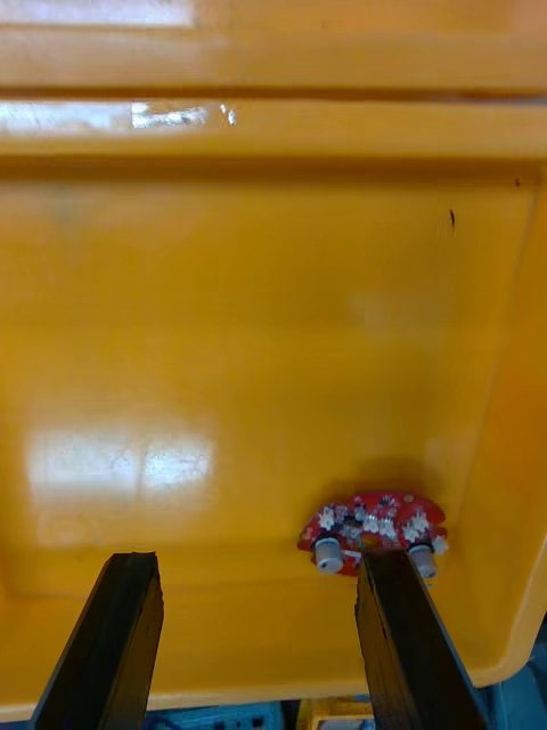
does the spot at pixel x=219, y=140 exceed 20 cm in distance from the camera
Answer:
No.
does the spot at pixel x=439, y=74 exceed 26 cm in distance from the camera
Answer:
No.
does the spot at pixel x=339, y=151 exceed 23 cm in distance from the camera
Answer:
No.
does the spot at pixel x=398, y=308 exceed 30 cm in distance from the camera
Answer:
No.
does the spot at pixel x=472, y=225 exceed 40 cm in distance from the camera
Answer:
No.
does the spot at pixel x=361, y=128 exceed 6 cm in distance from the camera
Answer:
Yes.
